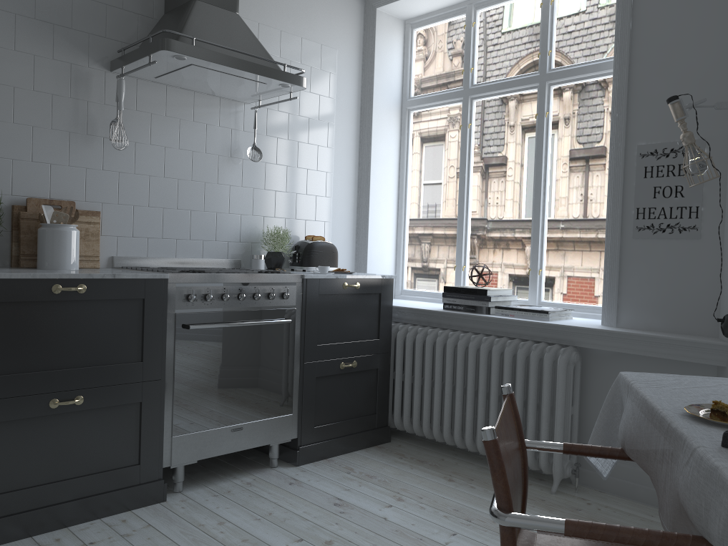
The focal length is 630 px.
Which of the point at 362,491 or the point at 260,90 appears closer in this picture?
the point at 362,491

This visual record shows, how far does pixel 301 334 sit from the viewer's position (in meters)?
3.41

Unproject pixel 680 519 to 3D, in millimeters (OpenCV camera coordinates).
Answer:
(608, 473, 1218)

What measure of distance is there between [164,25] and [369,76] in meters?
1.60

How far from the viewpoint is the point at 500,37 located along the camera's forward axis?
4096 mm

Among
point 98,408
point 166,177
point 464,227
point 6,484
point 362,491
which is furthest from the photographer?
point 464,227

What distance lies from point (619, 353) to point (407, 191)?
202 cm

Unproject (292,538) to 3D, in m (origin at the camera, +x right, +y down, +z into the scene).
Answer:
(-0.29, 1.07, 2.55)

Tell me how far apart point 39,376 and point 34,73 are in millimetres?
1466

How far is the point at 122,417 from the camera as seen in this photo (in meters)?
2.74

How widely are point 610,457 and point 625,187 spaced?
76.5 inches

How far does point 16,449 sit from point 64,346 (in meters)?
0.42

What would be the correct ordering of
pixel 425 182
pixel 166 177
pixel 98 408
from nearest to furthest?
1. pixel 98 408
2. pixel 166 177
3. pixel 425 182

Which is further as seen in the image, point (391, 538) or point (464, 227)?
point (464, 227)

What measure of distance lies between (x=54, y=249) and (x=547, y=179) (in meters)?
2.73

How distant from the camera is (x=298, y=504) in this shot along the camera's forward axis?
2904mm

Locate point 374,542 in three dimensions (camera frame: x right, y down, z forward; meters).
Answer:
(0.04, 1.08, 2.55)

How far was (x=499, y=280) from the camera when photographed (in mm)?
4088

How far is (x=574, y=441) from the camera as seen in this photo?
325cm

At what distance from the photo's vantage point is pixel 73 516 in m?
2.59

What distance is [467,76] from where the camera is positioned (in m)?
4.23

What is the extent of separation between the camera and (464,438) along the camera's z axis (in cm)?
362
